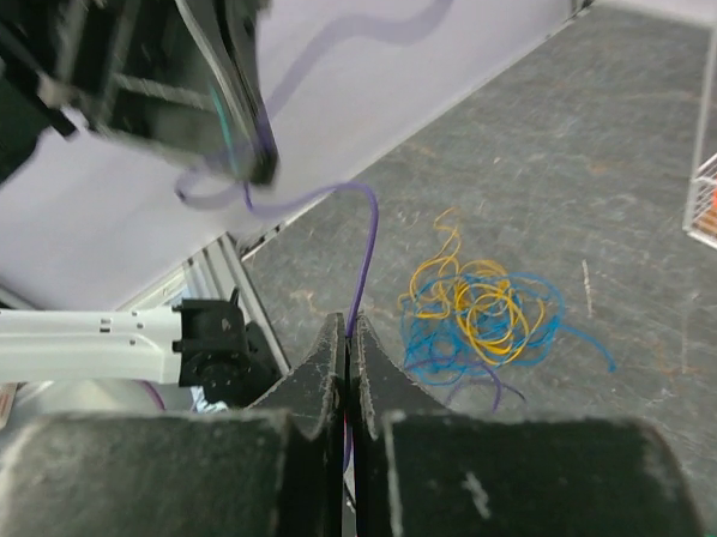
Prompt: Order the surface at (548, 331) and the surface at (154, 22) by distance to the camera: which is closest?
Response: Closer: the surface at (154, 22)

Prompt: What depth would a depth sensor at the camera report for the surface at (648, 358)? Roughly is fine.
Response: It's about 415 mm away.

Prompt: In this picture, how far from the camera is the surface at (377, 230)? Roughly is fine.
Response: Roughly 642 mm.

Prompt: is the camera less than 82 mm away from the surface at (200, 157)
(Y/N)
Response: N

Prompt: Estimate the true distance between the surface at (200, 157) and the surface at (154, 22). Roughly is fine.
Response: Somewhere around 65 mm.

